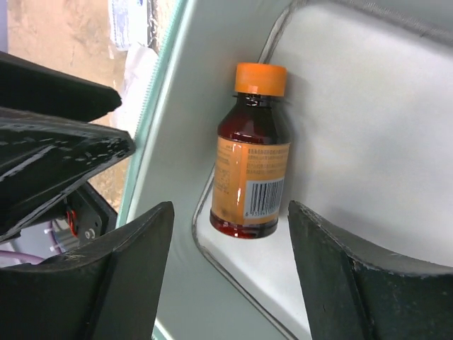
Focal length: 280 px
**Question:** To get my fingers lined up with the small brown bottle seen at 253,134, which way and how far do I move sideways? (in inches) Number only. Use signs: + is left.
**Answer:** -0.5

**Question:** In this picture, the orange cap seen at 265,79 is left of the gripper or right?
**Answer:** right

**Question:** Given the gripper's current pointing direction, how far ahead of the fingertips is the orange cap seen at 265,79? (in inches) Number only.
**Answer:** 1.9

